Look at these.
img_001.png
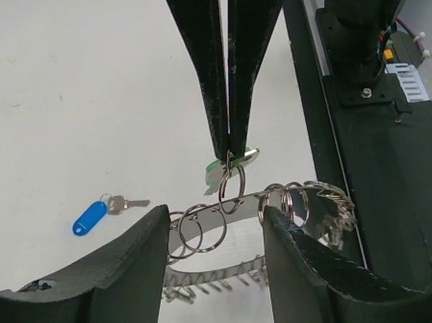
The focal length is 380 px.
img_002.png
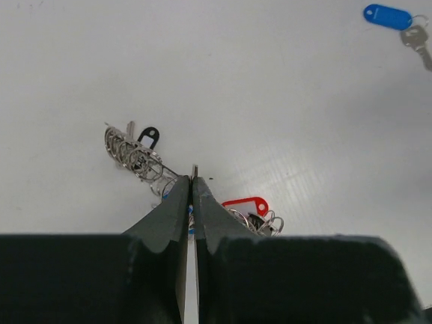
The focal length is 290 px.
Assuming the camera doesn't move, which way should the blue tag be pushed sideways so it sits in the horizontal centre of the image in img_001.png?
Right
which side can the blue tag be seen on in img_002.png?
Right
